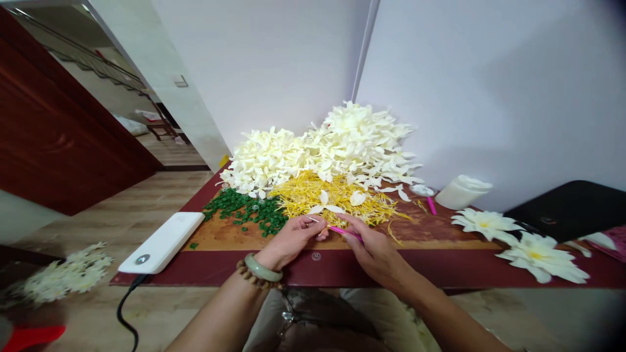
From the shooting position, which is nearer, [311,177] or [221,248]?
[221,248]

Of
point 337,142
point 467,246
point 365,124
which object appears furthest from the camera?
point 337,142

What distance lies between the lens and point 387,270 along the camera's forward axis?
0.634 feet

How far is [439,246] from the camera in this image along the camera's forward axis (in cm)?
30.0

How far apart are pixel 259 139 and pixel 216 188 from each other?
247 millimetres

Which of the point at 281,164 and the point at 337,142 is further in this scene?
the point at 337,142

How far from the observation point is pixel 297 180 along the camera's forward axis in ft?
1.34

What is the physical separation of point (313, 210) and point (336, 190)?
0.11 metres

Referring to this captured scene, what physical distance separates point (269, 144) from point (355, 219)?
36.2 cm

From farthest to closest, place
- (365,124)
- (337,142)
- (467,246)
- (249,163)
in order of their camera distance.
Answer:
(337,142)
(249,163)
(365,124)
(467,246)

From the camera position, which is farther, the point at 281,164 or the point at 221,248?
the point at 281,164

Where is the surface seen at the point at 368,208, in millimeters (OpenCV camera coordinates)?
(153, 105, 375)

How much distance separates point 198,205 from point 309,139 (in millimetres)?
417

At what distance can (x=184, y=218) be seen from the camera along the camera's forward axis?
351 millimetres

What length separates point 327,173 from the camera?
17.04 inches

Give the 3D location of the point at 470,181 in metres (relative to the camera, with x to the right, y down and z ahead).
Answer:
(0.375, 0.017, 0.348)

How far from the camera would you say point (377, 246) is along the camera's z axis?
209 millimetres

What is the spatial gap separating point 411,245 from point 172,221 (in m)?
0.51

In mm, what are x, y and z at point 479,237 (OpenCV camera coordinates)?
(354, 166, 311)

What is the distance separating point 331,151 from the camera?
46.6cm

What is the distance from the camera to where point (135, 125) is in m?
3.64

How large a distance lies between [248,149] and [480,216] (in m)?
0.61

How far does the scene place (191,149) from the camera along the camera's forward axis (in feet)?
11.44
